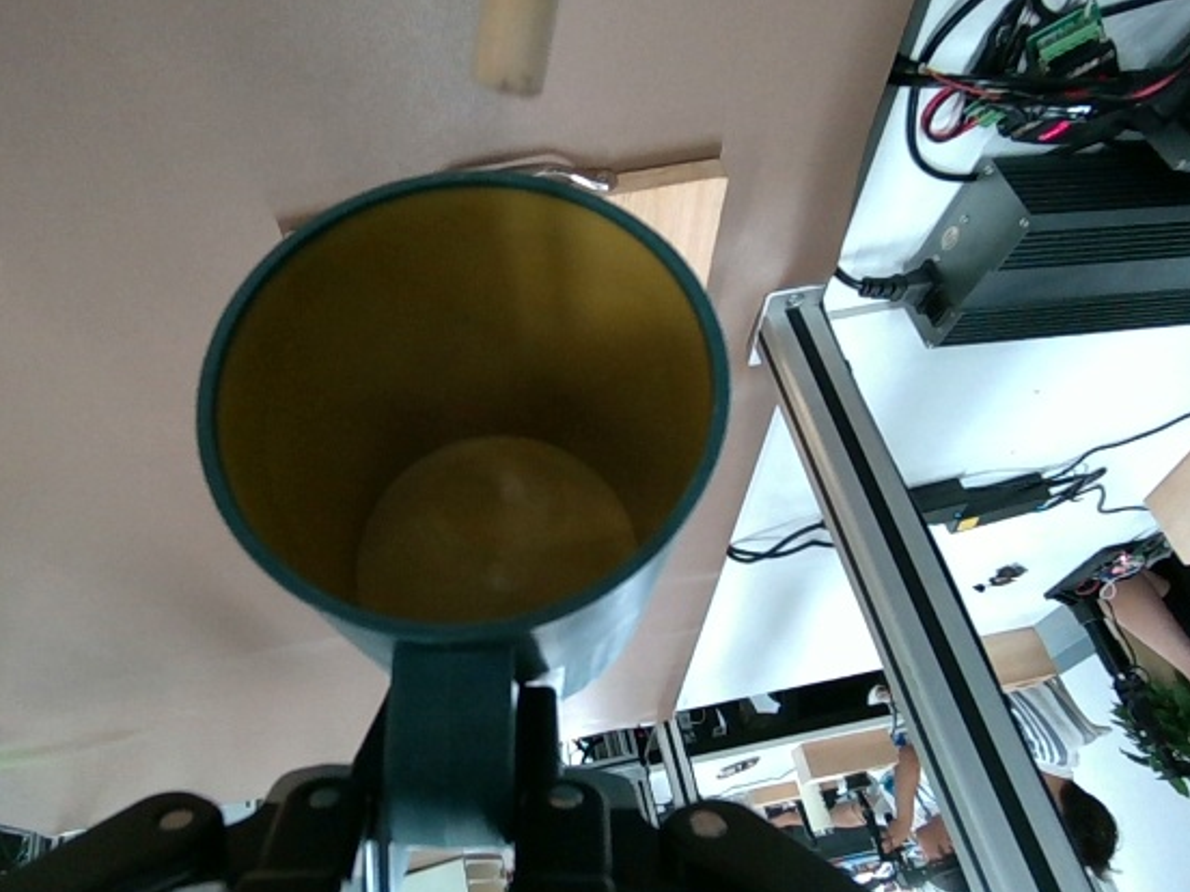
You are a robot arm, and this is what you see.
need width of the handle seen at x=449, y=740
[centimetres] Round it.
2 centimetres
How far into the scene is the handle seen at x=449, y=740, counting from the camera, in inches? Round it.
5 inches
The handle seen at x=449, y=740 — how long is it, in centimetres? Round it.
3 centimetres
